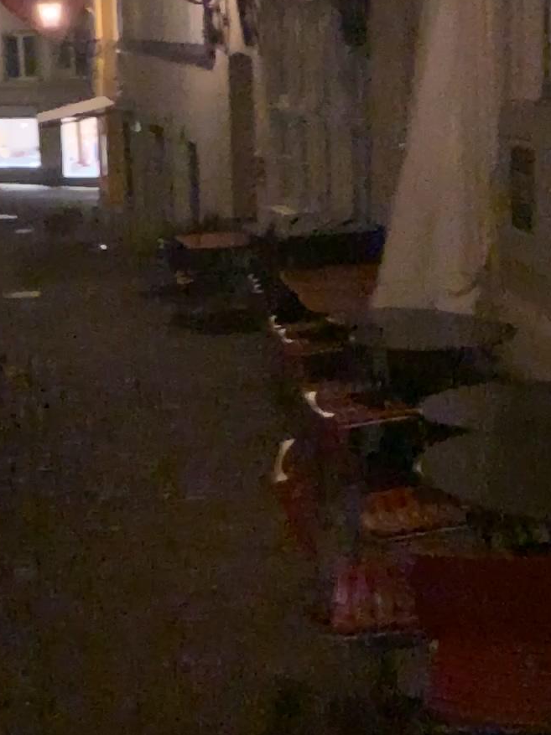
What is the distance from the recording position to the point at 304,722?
3.65 meters

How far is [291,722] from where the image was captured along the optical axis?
3.66m

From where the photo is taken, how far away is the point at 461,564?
8.53ft

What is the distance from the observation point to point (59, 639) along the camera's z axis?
14.5ft

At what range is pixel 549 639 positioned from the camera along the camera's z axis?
2.59 metres

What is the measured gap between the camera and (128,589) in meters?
4.84
